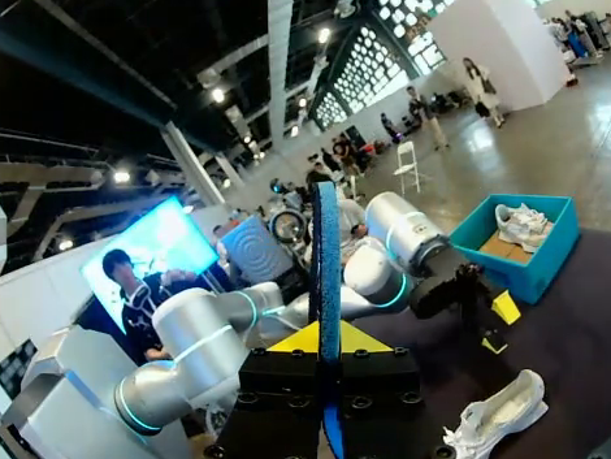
Query: The point at x=137, y=226 is it farther from camera than the point at x=122, y=178?
Result: nope
Query: The point at x=372, y=181 is it farther from camera than the point at x=317, y=94?
Result: nope
Query: The point at x=200, y=294 is it farther from camera than the point at x=239, y=185?
Result: nope
Query: What distance is there between the point at x=200, y=294 and the point at x=239, y=185?
Result: 7.12 m
Query: What's the camera depth reading for the point at x=412, y=60?
Result: 6.08 m
